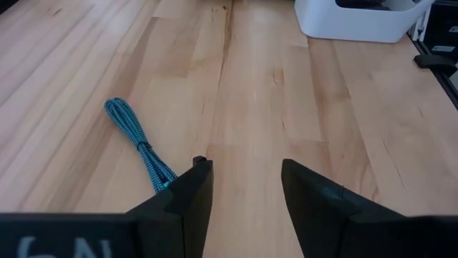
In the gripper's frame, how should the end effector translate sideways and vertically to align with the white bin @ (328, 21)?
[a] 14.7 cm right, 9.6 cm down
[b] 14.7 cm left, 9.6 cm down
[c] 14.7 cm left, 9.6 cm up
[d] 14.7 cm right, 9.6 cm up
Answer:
[d]
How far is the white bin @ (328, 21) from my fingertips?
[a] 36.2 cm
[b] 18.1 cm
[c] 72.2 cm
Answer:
[a]
